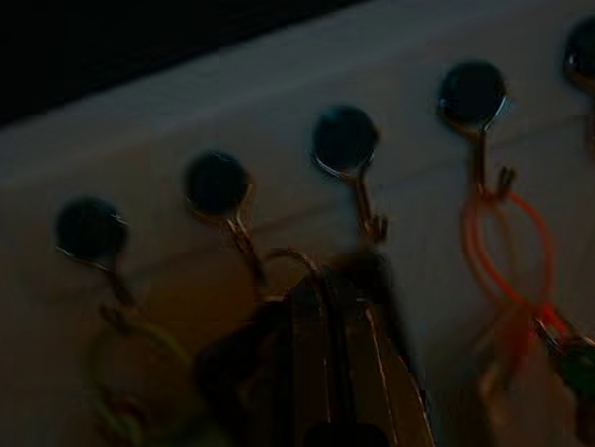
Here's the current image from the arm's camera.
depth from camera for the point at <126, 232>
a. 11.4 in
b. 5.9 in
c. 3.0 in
b. 5.9 in
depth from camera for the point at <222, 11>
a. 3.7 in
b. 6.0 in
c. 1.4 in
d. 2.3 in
b. 6.0 in
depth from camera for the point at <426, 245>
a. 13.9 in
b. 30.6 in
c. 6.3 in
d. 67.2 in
c. 6.3 in
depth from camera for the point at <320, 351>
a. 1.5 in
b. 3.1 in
b. 3.1 in
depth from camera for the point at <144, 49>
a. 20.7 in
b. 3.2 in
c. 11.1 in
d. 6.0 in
d. 6.0 in
